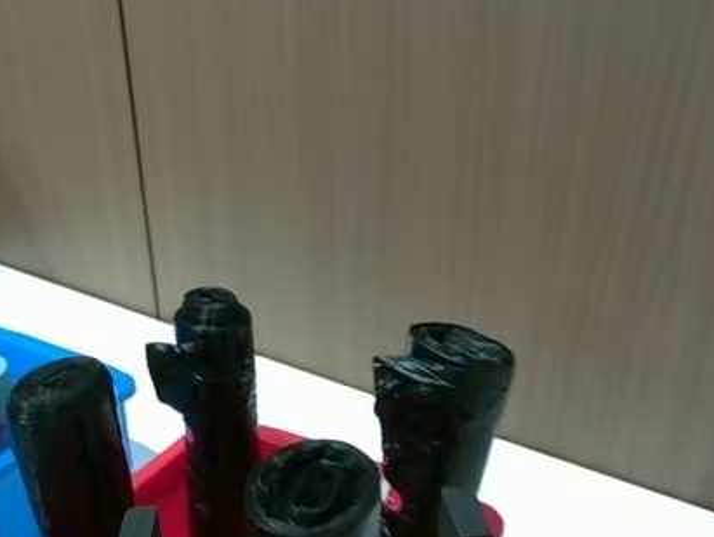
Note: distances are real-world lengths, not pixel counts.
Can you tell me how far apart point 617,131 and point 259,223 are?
28.3cm

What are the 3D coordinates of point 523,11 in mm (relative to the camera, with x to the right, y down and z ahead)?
(94, -147, 411)

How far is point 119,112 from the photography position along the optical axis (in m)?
0.619

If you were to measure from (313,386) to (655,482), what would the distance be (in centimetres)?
26.1

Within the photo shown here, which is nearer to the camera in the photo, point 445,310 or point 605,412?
point 605,412

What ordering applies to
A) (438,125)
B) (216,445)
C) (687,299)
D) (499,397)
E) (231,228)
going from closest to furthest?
1. (499,397)
2. (216,445)
3. (687,299)
4. (438,125)
5. (231,228)

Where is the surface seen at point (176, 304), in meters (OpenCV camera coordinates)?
(-0.178, 0.036, 0.660)

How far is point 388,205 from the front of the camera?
1.638 ft

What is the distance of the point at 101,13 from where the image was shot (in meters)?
0.589

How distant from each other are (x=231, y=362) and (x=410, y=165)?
0.215m

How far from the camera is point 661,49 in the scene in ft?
1.250

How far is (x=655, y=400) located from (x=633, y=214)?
4.71 inches

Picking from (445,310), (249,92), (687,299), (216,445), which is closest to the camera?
(216,445)

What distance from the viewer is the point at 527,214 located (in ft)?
1.469

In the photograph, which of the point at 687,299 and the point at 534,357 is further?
the point at 534,357

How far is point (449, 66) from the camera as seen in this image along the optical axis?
444mm

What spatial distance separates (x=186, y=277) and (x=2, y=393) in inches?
9.81

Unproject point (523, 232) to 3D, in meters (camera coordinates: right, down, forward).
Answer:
(0.105, -0.023, 0.452)

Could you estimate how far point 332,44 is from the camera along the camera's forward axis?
0.482m

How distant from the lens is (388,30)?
45.8 cm

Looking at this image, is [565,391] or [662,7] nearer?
[662,7]

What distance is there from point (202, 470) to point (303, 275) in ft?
0.786

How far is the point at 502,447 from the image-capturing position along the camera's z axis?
0.504m
